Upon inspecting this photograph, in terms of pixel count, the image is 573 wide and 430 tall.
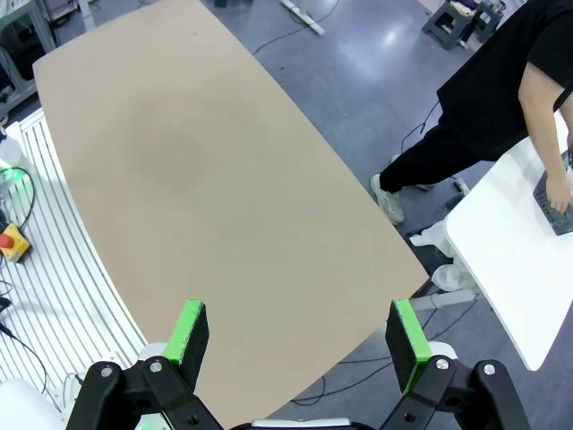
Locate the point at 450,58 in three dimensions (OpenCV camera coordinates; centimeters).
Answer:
(151.4, -152.5, 247.8)

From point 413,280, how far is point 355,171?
47.30 inches

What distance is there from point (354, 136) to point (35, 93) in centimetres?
219.9

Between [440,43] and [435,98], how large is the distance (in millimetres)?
876

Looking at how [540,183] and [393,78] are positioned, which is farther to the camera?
[393,78]

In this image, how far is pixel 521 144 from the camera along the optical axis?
0.984 m

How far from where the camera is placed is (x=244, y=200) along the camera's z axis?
2.316 ft

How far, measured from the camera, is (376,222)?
0.752 m

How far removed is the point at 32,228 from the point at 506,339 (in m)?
2.471

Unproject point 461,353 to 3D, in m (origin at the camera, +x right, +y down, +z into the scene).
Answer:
(1.018, 0.764, 1.608)

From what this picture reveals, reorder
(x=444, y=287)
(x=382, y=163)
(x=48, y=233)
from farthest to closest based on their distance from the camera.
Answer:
(x=382, y=163) → (x=444, y=287) → (x=48, y=233)

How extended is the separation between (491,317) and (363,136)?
4.626ft

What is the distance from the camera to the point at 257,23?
211.8cm

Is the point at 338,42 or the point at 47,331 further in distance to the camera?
the point at 338,42

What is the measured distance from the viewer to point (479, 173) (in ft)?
6.819

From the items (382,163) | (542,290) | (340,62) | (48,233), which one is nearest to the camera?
(48,233)

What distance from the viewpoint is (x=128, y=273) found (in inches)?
24.00

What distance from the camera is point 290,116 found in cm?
80.2

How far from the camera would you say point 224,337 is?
1.996ft

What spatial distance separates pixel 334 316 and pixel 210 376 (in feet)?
0.928

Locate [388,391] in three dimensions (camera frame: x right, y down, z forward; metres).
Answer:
(0.528, 0.888, 1.494)

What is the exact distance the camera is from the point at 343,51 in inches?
85.40

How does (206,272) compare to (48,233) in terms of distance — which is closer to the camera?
(206,272)
